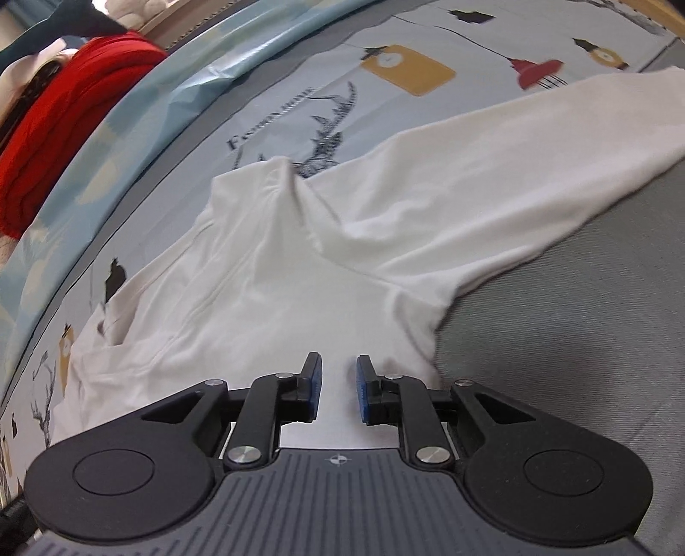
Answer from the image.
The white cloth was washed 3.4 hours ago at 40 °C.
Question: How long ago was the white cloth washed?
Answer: It was washed 3.4 hours ago.

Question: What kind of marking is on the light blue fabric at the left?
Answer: It has pale, cream-coloured spots or patches on it.

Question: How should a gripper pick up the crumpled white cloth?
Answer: Pinch a raised fold gently and lift slowly so that the fabric underneath isn't pulled along.

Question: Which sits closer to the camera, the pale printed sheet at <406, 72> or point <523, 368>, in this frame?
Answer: point <523, 368>

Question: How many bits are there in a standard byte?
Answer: Eight bits

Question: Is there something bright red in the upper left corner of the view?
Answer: Yes, there is.

